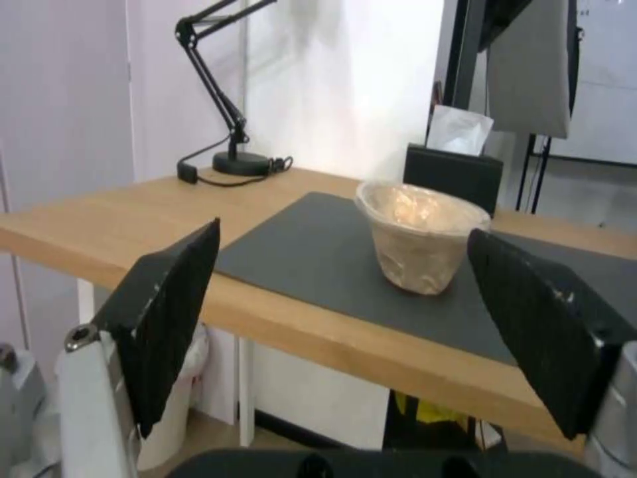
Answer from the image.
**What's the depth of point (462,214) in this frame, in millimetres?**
It's roughly 400 millimetres from the lens.

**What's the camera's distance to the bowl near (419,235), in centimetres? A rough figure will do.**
About 28 centimetres from the camera.

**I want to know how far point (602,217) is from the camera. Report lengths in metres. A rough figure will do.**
Maybe 2.52 metres.

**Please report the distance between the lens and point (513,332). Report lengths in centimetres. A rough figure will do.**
10 centimetres, roughly.

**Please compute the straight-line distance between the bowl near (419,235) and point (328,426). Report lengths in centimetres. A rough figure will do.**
About 98 centimetres, straight-line.

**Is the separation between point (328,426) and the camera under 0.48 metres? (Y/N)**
N

